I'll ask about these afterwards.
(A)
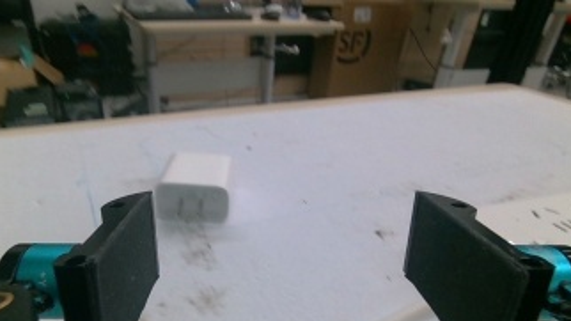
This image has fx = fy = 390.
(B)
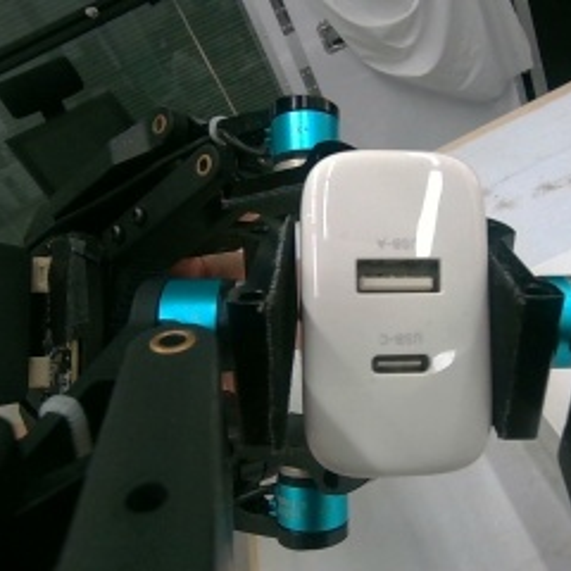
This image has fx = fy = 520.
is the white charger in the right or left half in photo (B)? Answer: Right.
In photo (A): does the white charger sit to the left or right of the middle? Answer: Left.
